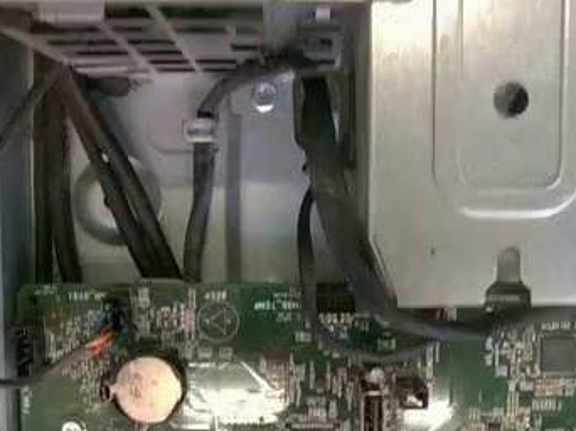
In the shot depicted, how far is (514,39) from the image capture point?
114mm

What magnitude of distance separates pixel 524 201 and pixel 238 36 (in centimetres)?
7.2

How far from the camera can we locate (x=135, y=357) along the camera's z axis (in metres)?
0.194

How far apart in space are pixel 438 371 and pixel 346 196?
0.096 metres

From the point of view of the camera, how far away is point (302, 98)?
0.134 m

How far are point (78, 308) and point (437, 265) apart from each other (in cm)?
12.2

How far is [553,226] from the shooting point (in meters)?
0.116

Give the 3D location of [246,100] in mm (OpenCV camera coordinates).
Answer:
(-13, -36, 207)

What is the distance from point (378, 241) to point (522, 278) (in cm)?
2.6

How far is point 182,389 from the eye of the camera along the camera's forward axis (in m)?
0.196

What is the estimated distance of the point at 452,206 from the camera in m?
0.115

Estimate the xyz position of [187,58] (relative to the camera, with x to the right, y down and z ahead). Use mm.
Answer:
(-26, -41, 175)

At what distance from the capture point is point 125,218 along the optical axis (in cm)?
20.5

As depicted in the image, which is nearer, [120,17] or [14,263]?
[120,17]

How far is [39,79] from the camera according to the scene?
0.180 metres

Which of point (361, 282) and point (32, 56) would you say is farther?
point (32, 56)

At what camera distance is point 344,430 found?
20.1cm

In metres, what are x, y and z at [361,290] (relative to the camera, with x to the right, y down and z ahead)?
(0.015, 0.015, 0.134)

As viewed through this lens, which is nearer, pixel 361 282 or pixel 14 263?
pixel 361 282

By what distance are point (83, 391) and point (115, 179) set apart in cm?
6.5
